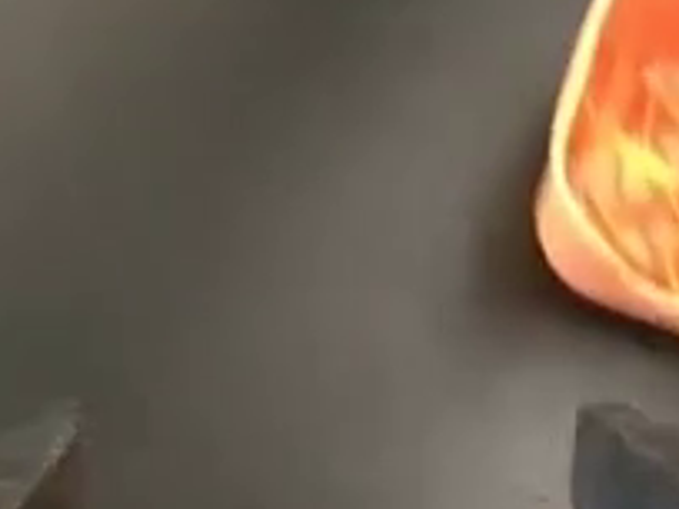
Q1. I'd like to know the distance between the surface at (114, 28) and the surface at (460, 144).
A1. approximately 0.12 metres

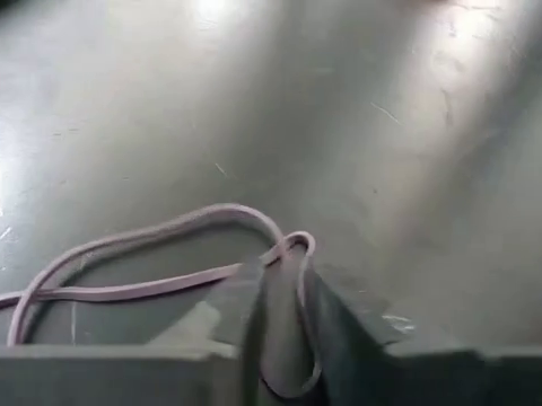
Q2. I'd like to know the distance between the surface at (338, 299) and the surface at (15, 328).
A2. approximately 0.08 metres

